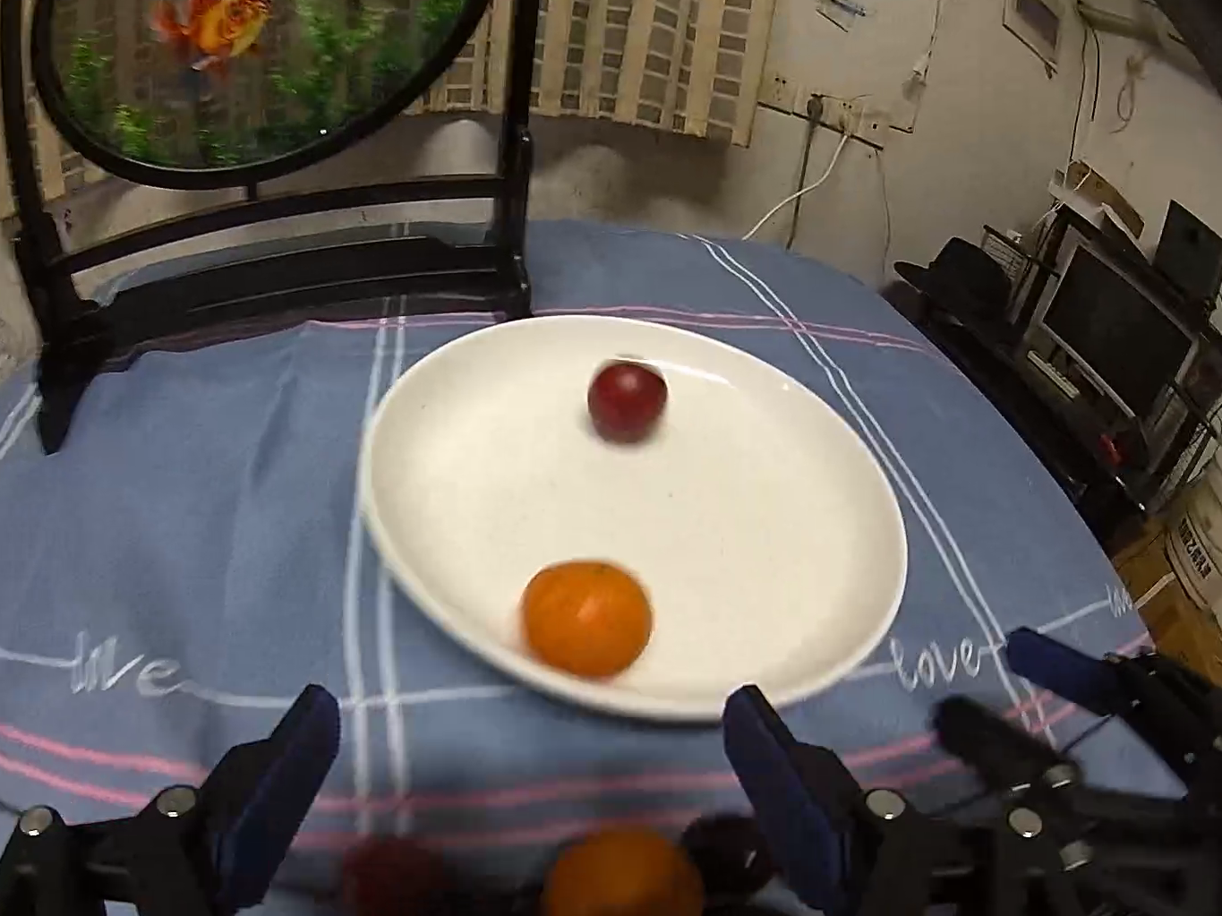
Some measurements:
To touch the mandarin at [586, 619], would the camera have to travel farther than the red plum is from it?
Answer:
No.
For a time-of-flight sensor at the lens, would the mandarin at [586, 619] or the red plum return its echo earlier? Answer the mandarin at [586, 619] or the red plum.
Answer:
The mandarin.
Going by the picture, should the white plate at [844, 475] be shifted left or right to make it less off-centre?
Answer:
Left.
